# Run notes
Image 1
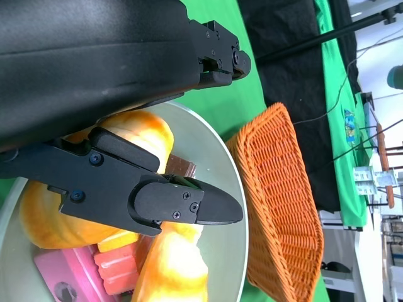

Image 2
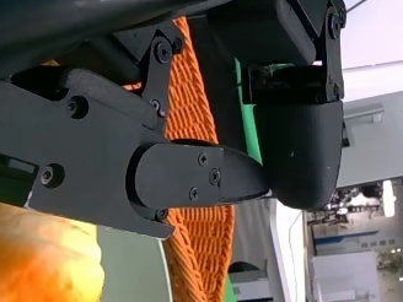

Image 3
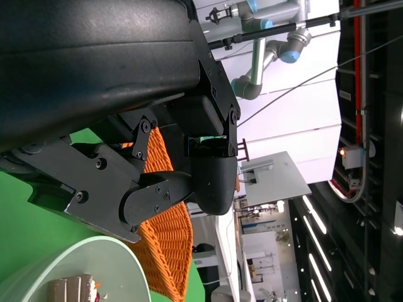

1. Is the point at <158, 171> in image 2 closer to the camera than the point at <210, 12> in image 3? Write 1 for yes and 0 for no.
1
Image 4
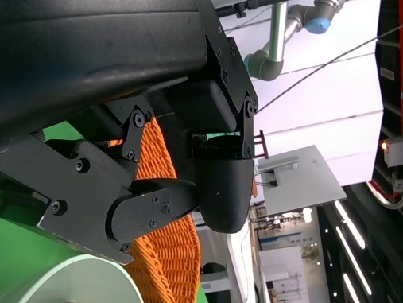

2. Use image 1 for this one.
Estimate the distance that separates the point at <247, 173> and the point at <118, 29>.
232 mm
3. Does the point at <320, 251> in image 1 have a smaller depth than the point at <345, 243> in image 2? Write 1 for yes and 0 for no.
1
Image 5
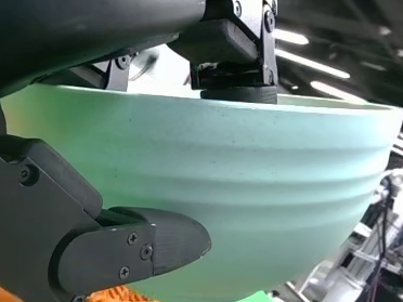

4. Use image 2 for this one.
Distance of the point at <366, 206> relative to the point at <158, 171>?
5585 mm
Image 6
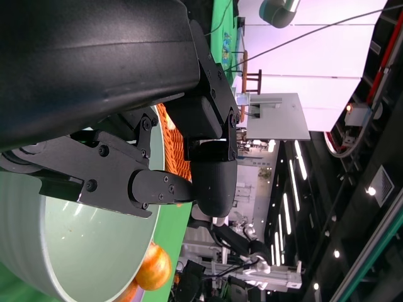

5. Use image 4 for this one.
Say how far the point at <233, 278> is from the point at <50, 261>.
1033 mm
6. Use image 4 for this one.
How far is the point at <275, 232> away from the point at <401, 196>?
2203 mm
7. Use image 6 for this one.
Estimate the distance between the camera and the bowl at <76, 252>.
235 mm
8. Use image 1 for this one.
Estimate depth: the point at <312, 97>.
818 mm
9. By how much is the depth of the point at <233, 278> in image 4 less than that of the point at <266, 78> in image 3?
723 mm
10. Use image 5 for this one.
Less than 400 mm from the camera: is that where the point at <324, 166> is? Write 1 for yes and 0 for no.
1
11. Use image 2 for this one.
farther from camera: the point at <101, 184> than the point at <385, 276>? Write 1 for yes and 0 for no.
0
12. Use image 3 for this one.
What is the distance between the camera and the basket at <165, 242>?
521 mm
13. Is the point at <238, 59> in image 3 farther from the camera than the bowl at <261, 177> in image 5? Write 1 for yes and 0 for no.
1
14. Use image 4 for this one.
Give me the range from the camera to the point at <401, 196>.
5025 mm
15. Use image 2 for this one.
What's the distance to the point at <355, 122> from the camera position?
1600 mm
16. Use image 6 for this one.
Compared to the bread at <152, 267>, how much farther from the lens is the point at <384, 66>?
3487 mm
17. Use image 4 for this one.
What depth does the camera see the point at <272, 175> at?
1611 mm
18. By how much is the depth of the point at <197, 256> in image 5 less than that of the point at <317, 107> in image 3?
1861 mm
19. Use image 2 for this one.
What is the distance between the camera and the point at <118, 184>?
123 mm
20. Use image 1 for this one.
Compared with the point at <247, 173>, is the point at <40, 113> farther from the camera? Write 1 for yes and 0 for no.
0
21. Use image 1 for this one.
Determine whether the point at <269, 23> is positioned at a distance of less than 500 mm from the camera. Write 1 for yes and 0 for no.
0
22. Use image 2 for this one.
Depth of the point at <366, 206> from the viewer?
5345 mm
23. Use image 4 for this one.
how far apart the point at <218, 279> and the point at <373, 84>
1577 mm
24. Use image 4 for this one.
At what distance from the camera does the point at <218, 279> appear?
1295 mm
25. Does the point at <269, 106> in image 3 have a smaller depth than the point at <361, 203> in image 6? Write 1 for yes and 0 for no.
1
